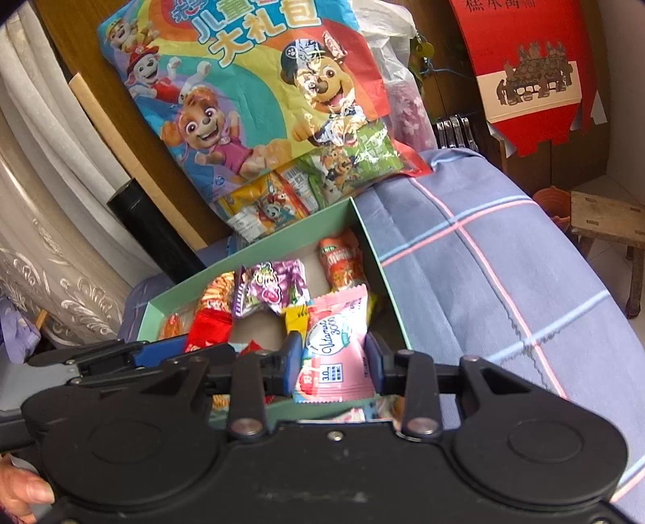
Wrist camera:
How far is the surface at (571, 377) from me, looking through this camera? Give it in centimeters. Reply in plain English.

About 17.9 cm from the camera.

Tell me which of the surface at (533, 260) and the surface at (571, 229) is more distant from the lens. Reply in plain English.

The surface at (571, 229) lies farther out.

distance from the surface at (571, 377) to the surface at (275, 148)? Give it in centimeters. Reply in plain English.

Roughly 44.3 cm in a straight line.

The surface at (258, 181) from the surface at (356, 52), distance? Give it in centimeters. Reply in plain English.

Estimated: 25.0 cm.

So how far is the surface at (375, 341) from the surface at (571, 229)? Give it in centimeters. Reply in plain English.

I'd say 72.7 cm.

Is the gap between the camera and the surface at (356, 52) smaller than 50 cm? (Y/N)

Y

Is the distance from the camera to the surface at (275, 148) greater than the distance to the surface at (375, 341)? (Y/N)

Y

